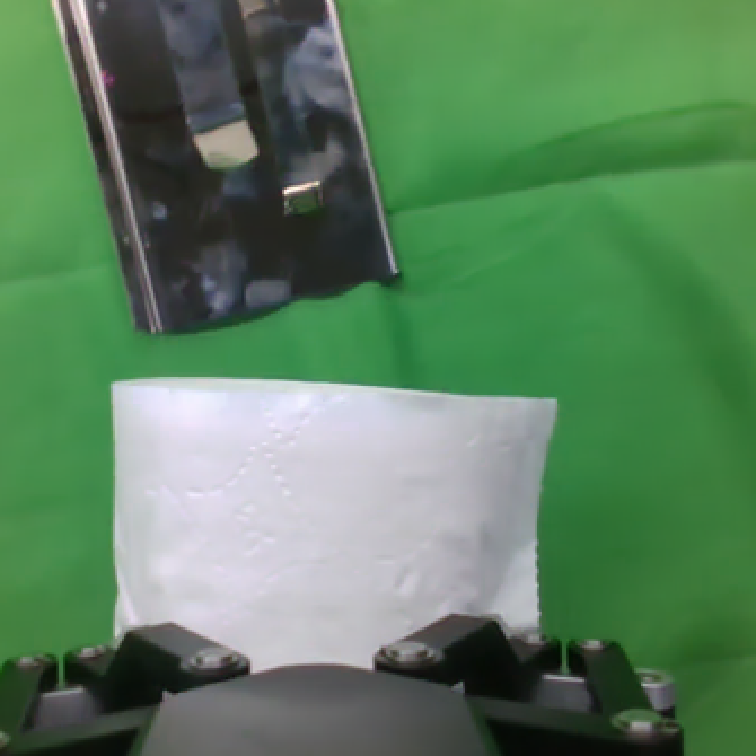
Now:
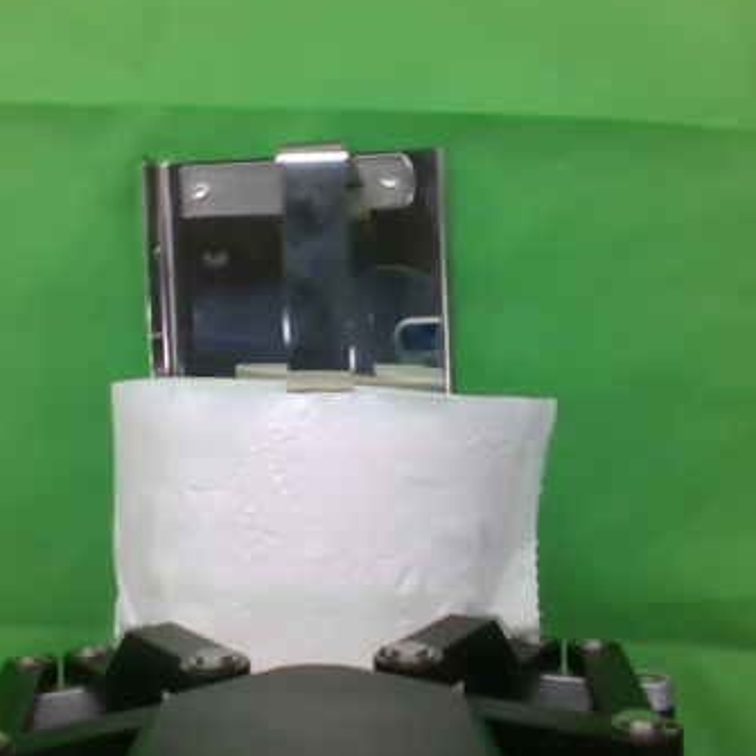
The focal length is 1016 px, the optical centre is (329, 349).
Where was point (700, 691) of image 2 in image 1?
[608, 221]
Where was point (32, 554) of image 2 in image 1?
out of view
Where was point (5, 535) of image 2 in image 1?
out of view
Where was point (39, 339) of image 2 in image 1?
out of view
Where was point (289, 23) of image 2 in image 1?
out of view
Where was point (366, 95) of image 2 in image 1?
out of view
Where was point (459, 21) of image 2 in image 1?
out of view
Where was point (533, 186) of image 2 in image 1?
out of view
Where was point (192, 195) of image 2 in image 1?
out of view
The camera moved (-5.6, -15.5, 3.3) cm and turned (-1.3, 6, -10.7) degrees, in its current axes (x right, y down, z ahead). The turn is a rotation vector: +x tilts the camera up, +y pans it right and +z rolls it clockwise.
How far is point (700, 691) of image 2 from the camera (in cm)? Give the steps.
In image 1: (608, 221)
Lens distortion: small
Corrected for the turn = (608, 221) rotated by (1.3, -6, 10.7) degrees = (518, 244)
Parallax in y = 244 - 691 = -447 px
Pixels from centre = 244 - 349 = -105 px
Depth = (focal length × move down - pixels from centre × move ahead) / parallax = (1016 × (-15.5) - (-105) × 3.3) / (-447) = (-15748 - (-346.5)) / (-447) = -15401.5 / (-447) = 34.5 cm
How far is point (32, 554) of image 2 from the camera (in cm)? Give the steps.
In image 1: out of view, so can't triangulate
Depth by eye ≈ 34.5 cm
